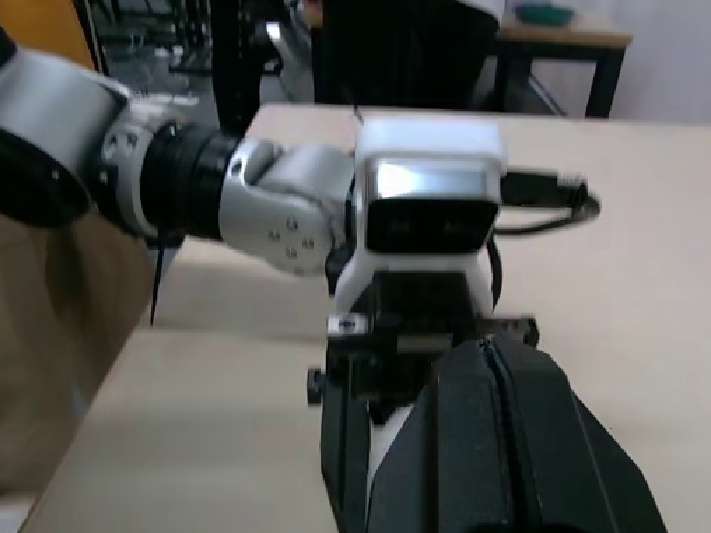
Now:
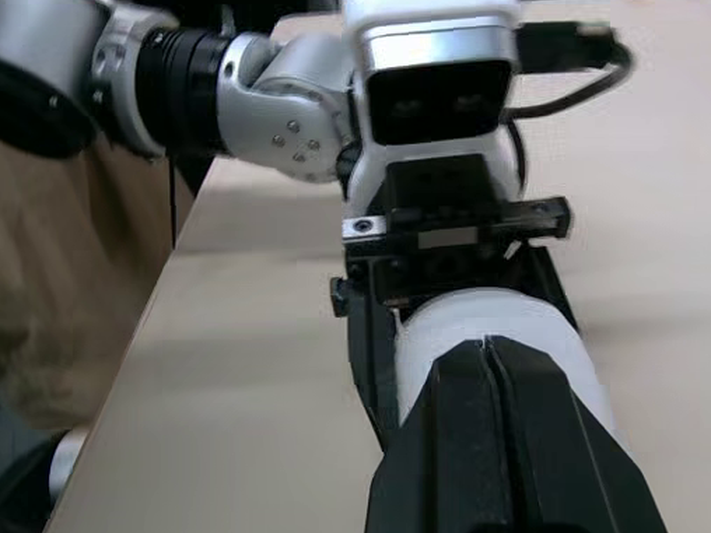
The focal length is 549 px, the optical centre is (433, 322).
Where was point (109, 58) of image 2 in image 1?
[121, 143]
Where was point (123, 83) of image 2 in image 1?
[130, 167]
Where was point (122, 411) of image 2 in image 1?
[76, 486]
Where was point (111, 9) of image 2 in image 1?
[128, 100]
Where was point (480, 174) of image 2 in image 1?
[460, 289]
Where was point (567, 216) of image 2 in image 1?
[535, 334]
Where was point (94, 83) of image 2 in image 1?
[102, 164]
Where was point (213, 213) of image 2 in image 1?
[184, 289]
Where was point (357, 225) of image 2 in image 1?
[342, 324]
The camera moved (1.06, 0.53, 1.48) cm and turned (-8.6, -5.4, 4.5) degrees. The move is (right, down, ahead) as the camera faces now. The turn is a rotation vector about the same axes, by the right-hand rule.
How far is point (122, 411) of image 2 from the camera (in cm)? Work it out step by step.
Match in image 1: (76, 486)
Lens distortion: small
Without the rotation = (76, 486) rotated by (8.6, 5.4, -4.5) degrees = (166, 416)
Disparity in x = 166 − 122 = 44 px
Pixels from centre = 166 − 433 = -267 px
Depth = (focal length × move right − pixels from centre × move ahead) / disparity = (549 × 1.06 − (-267) × 1.48) / 44 = (581.94 − (-395.16)) / 44 = 977.1 / 44 = 22.2 cm
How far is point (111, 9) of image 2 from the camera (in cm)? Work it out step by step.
Match in image 1: (128, 100)
Lens distortion: too large to triangulate
Depth by eye ≈ 25.8 cm
